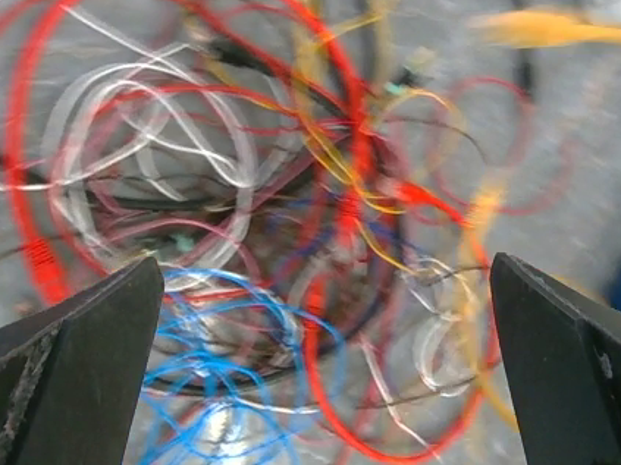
From the surface at (620, 267) to the surface at (69, 358) it is 53cm.
Comparing how far the surface at (400, 379) and the surface at (69, 358) are from the camera, the farther is the surface at (400, 379).
When the surface at (213, 138) and the surface at (620, 267) are compared by camera distance, the farther is the surface at (620, 267).
Seen from the camera, the surface at (395, 405) lies at a depth of 40cm.
The distance from the camera to the surface at (496, 232) is 45cm.
